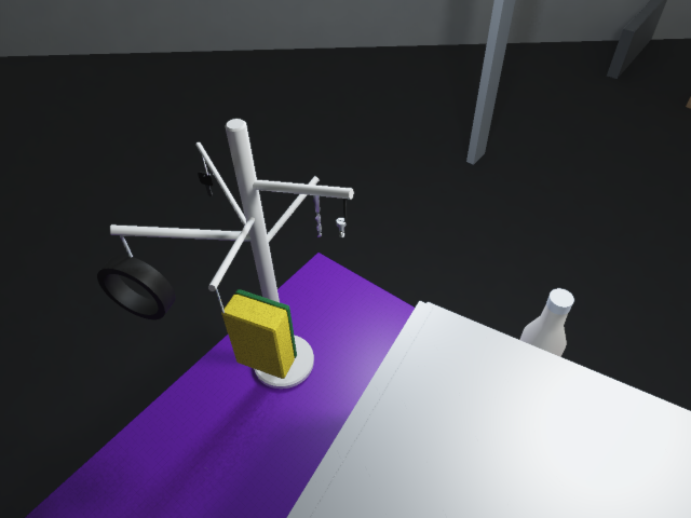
the spot at pixel 190,291 vs the spot at pixel 437,479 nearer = The spot at pixel 437,479.
est. distance the sponge near 260,332 to the spot at pixel 209,329 = 122.3 centimetres.
distance from the spot at pixel 354,467 to the spot at pixel 311,264 = 58.8 centimetres.
the sponge near 260,332/the spot at pixel 311,264 farther from lens = The spot at pixel 311,264.
distance to the spot at pixel 209,329 minus distance to the spot at pixel 450,383 = 113.8 centimetres.
the spot at pixel 425,309 vs the spot at pixel 354,467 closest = The spot at pixel 354,467.
